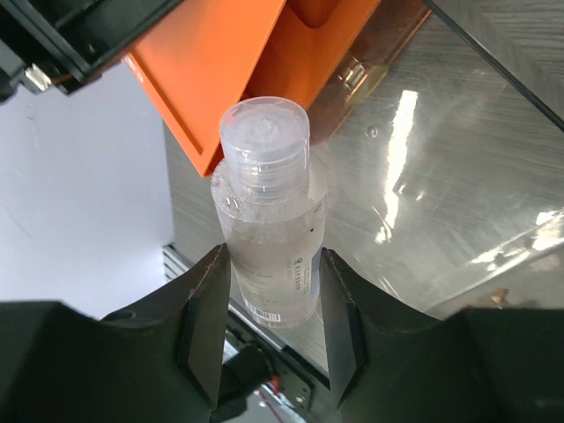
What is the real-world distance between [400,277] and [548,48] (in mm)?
205

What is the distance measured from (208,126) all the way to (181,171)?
0.360 metres

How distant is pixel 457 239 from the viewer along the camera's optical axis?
27.5 cm

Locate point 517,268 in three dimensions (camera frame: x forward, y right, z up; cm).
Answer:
(25.0, 17.2, -4.2)

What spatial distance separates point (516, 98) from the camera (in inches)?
8.63

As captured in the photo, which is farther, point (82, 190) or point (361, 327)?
point (82, 190)

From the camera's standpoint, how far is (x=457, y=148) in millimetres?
254

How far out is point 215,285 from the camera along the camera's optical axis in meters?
0.098

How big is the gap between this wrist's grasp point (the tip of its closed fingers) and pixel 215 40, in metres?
0.123

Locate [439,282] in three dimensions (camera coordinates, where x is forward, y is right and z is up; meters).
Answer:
(0.298, 0.135, -0.062)

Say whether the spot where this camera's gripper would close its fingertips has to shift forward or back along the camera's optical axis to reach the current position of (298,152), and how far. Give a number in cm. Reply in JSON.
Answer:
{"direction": "back", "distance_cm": 4.6}

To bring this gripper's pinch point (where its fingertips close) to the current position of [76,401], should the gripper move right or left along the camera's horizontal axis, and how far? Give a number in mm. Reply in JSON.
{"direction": "left", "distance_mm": 20}

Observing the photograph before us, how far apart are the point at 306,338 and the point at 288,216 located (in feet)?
1.276

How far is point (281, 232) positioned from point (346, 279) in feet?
0.089

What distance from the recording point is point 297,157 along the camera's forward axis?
0.104 metres

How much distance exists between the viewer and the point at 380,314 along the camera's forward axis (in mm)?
75

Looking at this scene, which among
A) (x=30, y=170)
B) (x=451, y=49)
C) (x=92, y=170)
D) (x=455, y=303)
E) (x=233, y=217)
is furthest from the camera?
(x=92, y=170)

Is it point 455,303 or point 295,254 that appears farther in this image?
point 455,303

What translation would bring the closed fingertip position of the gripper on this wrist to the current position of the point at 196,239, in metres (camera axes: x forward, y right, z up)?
(0.446, -0.146, -0.031)

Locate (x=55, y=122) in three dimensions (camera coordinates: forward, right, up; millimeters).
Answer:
(476, -317, 124)

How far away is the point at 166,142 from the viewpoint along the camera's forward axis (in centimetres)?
56.8

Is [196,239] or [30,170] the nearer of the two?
[30,170]

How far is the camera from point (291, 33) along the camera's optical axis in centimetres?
23.1

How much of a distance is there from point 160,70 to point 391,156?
192mm

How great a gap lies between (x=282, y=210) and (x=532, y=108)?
19.9cm

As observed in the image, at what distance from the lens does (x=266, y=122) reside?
0.353ft

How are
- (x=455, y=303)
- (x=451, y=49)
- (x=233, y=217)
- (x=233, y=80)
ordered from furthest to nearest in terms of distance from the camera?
(x=455, y=303) → (x=451, y=49) → (x=233, y=80) → (x=233, y=217)
